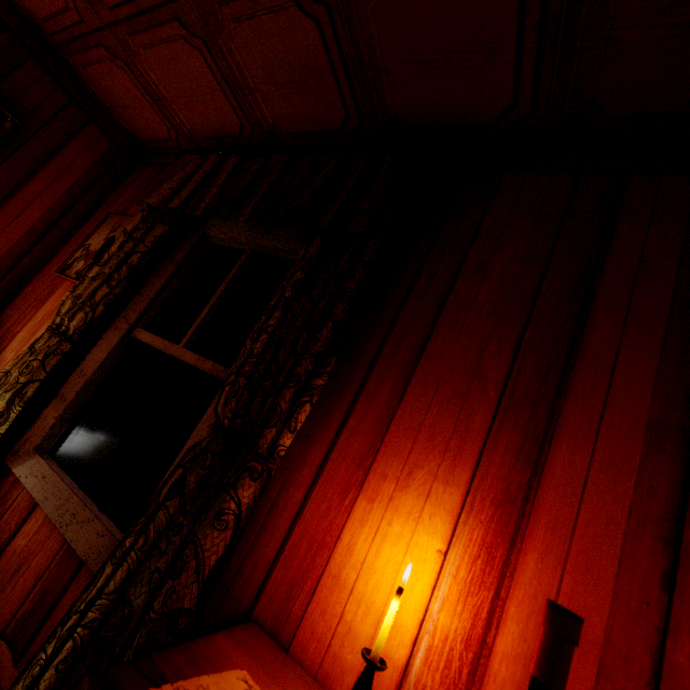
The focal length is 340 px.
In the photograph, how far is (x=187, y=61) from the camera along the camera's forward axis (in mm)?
2043

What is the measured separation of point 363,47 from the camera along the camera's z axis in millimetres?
1525

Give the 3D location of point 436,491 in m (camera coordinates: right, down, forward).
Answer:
(0.27, 0.44, 1.04)

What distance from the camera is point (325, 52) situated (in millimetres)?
1620

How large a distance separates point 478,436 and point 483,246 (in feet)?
2.56

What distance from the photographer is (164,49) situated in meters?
2.04

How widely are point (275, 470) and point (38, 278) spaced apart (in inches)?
108

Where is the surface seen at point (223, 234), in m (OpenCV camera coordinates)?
(-0.73, -0.66, 2.06)

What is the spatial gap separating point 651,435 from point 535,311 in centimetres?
48

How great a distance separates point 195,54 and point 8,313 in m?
2.27

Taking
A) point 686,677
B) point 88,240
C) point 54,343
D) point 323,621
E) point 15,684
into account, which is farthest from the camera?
point 88,240

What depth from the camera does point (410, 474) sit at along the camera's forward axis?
3.56 ft

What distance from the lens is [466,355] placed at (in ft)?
3.97

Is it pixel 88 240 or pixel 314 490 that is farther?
pixel 88 240

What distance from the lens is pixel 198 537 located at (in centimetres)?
105

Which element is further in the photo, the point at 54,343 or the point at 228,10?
the point at 54,343

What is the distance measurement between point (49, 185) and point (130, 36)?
1.38m

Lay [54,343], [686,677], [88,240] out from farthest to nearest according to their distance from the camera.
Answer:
[88,240] → [54,343] → [686,677]

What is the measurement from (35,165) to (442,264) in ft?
10.5

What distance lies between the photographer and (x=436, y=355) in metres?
1.25

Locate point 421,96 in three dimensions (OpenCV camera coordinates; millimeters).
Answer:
(350, -1146, 1591)

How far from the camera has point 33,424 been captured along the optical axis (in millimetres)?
1765

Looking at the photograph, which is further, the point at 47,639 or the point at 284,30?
the point at 284,30
